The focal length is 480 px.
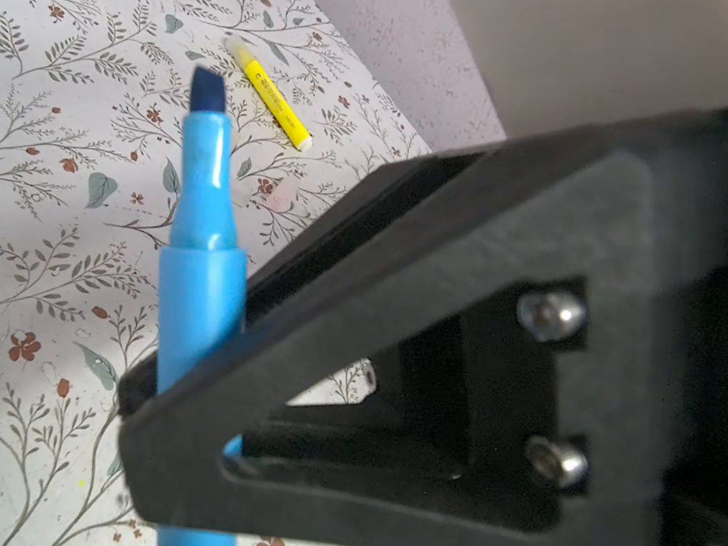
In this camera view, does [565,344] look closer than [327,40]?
Yes

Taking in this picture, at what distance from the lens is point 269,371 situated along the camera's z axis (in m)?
0.068

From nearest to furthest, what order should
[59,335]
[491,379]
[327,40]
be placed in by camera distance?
[491,379]
[59,335]
[327,40]

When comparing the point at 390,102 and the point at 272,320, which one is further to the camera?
the point at 390,102

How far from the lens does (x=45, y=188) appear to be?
0.854 ft

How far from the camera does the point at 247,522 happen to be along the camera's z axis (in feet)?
0.234

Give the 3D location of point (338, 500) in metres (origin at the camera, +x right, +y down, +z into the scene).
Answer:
(-0.004, 0.033, 0.074)

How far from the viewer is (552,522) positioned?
0.264 ft

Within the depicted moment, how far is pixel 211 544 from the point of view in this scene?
0.077 meters

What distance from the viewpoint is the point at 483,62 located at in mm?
109

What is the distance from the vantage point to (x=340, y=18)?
72.1cm

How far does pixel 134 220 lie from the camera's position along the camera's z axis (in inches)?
11.67

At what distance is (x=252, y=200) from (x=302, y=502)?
1.106ft

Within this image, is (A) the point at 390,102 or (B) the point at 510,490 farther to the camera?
(A) the point at 390,102

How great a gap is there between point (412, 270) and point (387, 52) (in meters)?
0.696

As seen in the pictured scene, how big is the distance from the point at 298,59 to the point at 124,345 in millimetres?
414

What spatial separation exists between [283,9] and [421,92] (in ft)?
0.686

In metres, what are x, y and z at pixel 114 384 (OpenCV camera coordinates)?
(-0.134, 0.057, 0.233)

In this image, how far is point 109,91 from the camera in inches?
13.41

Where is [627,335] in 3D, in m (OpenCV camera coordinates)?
(0.031, 0.008, 0.075)

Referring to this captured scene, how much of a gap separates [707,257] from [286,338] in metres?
0.053

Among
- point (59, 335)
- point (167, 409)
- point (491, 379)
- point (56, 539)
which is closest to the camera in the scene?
point (167, 409)

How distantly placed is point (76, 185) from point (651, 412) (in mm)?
307
